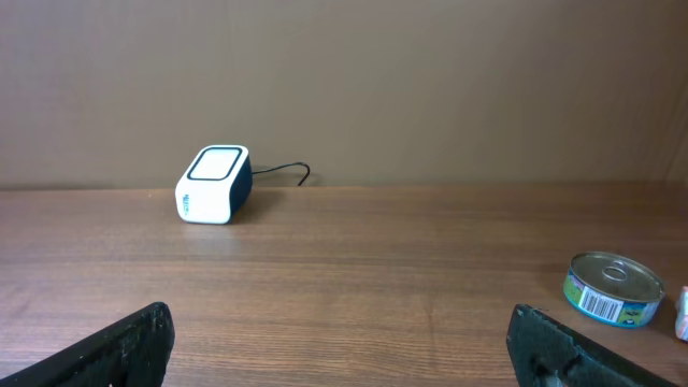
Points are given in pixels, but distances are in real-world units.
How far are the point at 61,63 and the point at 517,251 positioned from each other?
2.583 feet

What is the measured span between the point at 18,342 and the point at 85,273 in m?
0.107

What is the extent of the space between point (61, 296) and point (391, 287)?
37.8cm

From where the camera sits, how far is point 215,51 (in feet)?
1.890

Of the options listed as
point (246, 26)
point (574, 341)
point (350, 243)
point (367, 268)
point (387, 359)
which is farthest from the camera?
point (246, 26)

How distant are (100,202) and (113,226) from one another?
0.387 ft

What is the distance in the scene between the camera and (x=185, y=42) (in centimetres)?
57.4

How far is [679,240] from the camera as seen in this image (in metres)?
0.450

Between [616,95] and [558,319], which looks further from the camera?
[616,95]

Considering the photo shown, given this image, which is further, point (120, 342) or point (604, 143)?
point (604, 143)

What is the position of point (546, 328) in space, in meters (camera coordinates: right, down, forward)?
(0.047, 0.031, 0.078)

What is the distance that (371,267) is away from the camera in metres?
0.424

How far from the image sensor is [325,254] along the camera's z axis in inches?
17.80

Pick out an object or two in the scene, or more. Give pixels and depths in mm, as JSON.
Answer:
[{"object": "green tin can", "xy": [613, 289], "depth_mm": 327}]

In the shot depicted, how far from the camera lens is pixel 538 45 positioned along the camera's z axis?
0.541m

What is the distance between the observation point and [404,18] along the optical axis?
53.8 cm

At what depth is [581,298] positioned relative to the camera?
13.32 inches

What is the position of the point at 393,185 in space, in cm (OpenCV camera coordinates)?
(9.9, -1.3, 65.2)
